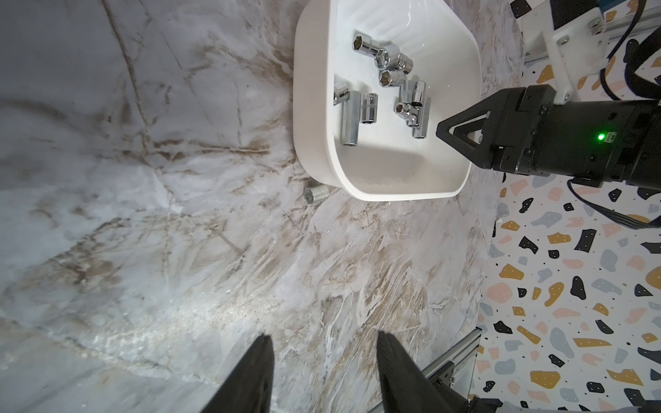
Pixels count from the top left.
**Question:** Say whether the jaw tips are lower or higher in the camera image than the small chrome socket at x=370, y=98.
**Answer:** lower

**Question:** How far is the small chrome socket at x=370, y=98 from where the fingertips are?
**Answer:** ~222 mm

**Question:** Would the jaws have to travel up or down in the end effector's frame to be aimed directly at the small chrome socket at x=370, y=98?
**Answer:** up

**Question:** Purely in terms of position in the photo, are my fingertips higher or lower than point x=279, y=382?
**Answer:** higher

